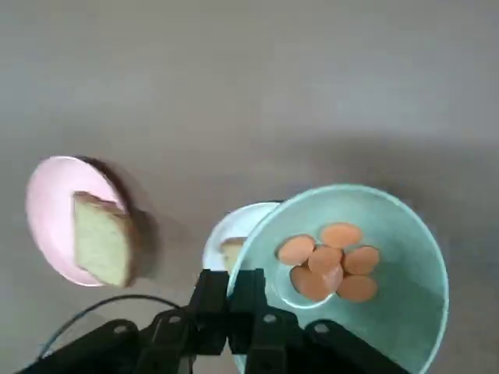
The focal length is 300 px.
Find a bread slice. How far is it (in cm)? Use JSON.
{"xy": [104, 238], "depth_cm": 39.8}
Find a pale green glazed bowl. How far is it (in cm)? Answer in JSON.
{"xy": [402, 322], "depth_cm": 15.9}
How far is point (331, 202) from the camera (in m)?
0.161
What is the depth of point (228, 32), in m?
0.328
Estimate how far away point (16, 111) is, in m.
0.479
